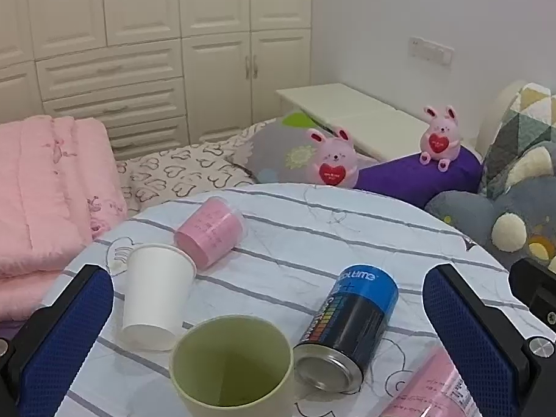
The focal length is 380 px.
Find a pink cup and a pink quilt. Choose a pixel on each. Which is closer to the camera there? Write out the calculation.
Pink cup: at (214, 230), depth ≈ 41.5 cm
Pink quilt: at (41, 177), depth ≈ 94.9 cm
Depths: 41.5 < 94.9
Closer: pink cup
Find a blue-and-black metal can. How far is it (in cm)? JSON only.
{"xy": [336, 348], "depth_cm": 25.7}
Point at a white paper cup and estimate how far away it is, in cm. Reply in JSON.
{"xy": [160, 279], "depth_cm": 32.9}
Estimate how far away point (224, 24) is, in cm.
195.3
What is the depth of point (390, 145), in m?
1.303
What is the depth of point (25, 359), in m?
0.060
